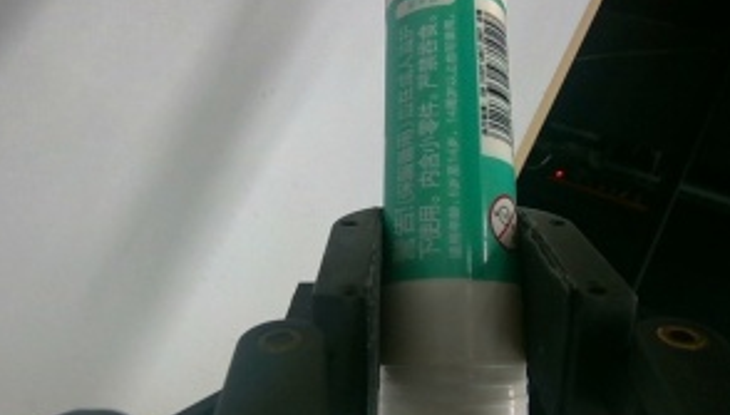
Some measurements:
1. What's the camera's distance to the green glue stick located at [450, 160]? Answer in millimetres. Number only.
80
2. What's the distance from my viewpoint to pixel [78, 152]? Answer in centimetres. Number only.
14.5
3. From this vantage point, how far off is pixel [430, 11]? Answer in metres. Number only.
0.088
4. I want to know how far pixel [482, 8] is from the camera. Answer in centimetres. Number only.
8.8
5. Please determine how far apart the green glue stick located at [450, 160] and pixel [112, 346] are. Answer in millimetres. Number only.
140
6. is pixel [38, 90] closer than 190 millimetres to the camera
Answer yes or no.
Yes.
